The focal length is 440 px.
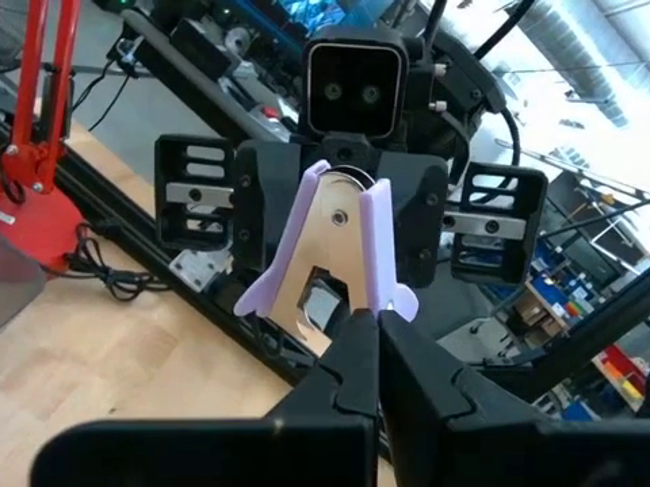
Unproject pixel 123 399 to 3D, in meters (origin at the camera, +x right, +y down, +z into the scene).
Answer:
(-0.175, 0.137, 0.381)

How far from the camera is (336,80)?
0.682ft

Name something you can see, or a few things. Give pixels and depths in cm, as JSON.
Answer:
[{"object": "purple staple remover", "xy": [332, 236], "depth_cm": 13.4}]

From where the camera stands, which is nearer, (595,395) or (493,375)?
(493,375)

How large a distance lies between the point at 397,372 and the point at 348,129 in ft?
0.527

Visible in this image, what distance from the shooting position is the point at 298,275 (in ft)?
0.458

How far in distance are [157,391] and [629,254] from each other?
5.062 m

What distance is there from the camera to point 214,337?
533mm

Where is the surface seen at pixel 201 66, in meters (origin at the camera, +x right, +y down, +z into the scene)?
(-0.231, -0.330, 0.824)

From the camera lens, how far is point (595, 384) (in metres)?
3.820

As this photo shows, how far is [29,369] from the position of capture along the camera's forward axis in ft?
1.117

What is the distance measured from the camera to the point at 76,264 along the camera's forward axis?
0.419 metres

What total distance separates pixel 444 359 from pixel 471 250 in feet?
0.495

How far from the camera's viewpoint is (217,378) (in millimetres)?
484

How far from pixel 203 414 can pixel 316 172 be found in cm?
37.4

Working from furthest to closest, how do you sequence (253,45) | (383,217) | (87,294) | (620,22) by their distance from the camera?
(620,22), (253,45), (87,294), (383,217)

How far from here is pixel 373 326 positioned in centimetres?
9.4

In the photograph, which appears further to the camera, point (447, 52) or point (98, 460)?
point (447, 52)
